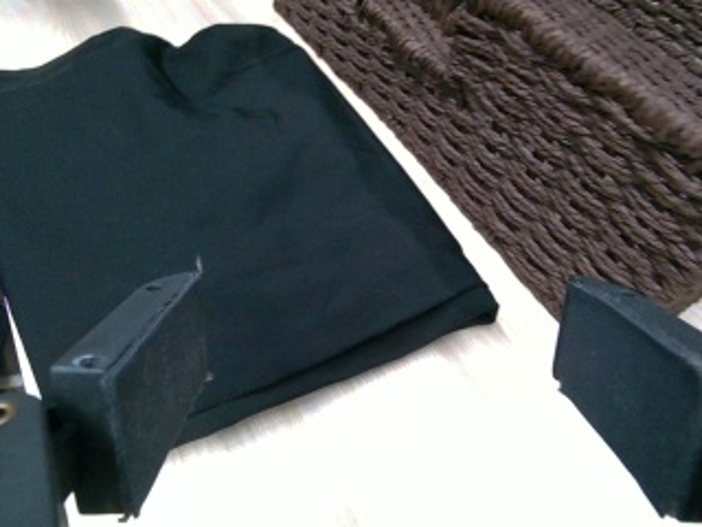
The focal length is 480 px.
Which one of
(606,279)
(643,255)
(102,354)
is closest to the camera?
(102,354)

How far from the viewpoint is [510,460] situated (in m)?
0.208

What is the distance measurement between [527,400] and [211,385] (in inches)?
5.64

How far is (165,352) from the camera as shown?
7.8cm

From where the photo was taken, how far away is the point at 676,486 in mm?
71

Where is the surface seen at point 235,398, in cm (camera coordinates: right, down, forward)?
(-4.8, 5.6, 19.5)

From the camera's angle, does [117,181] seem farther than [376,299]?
Yes

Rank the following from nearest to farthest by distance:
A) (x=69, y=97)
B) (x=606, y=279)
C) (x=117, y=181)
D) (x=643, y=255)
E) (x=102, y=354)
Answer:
(x=102, y=354), (x=643, y=255), (x=606, y=279), (x=117, y=181), (x=69, y=97)

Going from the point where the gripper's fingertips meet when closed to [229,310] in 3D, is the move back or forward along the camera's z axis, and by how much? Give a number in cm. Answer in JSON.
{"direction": "forward", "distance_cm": 9.6}

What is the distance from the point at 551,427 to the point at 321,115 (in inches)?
7.95

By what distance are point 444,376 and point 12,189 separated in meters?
0.237

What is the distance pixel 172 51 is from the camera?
1.069 ft

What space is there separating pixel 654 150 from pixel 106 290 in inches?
8.82

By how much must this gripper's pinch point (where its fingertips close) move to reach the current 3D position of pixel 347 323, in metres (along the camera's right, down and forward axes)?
(-0.006, 0.018, 0.101)

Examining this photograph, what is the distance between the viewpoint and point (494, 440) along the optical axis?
212mm

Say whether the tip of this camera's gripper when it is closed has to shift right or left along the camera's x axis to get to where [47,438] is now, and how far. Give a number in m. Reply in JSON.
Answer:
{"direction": "left", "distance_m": 0.041}

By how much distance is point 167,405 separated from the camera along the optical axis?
0.079 meters

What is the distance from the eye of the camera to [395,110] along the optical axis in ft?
0.999

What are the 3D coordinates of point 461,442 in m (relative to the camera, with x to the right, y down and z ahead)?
(0.048, 0.079, 0.211)

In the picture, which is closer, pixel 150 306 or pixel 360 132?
pixel 150 306

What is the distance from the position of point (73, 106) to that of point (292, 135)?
0.427 feet

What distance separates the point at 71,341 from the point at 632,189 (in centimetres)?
23.4

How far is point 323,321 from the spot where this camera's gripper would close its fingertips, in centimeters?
10.3

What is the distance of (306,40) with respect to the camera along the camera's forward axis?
1.202 feet

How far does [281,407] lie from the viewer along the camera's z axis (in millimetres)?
213

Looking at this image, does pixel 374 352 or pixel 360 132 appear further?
pixel 360 132

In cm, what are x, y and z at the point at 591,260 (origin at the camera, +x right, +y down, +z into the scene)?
(10.7, -0.1, 21.5)
